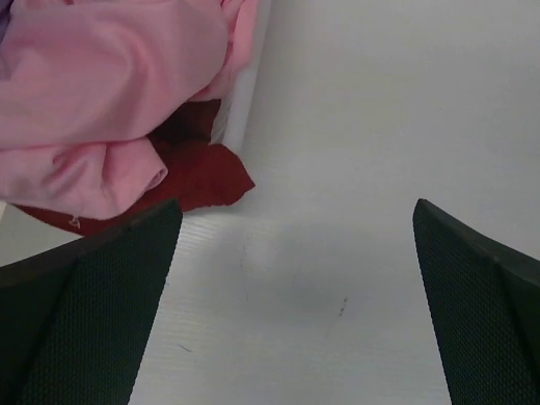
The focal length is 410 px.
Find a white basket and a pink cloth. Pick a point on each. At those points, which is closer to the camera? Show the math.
White basket: at (231, 120), depth ≈ 30.1 cm
Pink cloth: at (134, 21), depth ≈ 25.8 cm
Comparison: 25.8 < 30.1
Closer: pink cloth
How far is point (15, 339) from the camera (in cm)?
6.7
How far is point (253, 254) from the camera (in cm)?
38.5
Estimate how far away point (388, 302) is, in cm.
39.9
